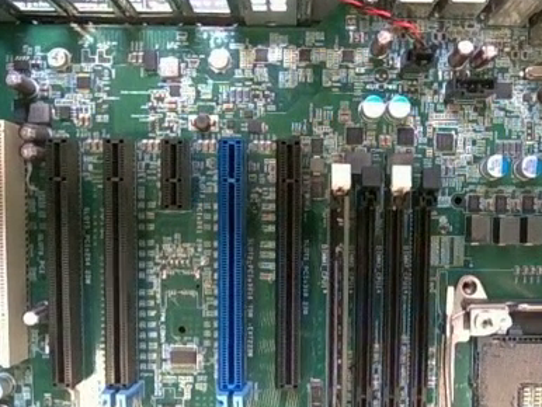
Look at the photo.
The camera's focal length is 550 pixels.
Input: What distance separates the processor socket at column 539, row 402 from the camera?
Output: Measured from the camera, the processor socket at column 539, row 402 is 19.5cm away.
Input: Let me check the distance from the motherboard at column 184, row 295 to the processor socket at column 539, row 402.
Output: The motherboard at column 184, row 295 and the processor socket at column 539, row 402 are 14.0cm apart.
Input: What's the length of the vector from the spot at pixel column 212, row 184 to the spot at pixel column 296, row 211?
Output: The distance of the spot at pixel column 212, row 184 from the spot at pixel column 296, row 211 is about 3.3cm.
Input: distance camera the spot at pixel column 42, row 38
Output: Measured from the camera, the spot at pixel column 42, row 38 is 21.3cm away.
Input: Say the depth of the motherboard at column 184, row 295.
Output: From where the picture was taken, the motherboard at column 184, row 295 is about 20.6cm away.
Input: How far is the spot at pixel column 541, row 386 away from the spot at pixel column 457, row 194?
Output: Measured in 3D, the distance from the spot at pixel column 541, row 386 to the spot at pixel column 457, row 194 is 7.9cm.
